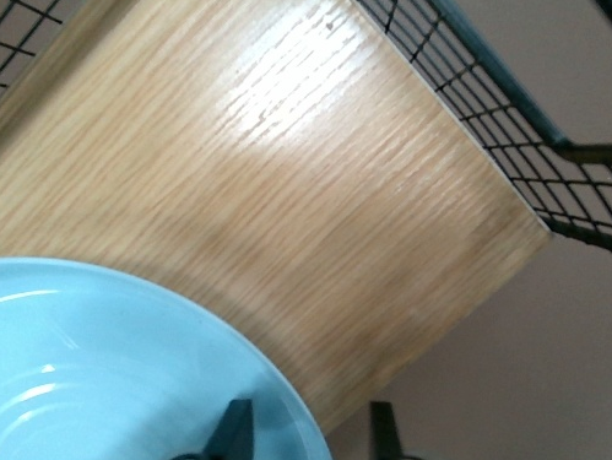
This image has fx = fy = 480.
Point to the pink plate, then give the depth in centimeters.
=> I can't find the pink plate in this picture.
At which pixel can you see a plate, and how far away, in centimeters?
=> x=71, y=377, 15.8 centimetres
